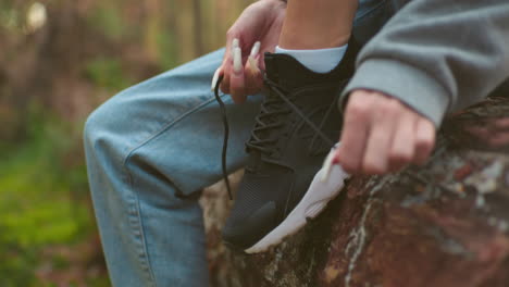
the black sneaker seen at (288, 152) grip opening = 0.113 metres
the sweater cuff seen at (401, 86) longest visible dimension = 0.084 metres
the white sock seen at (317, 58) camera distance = 0.754 metres
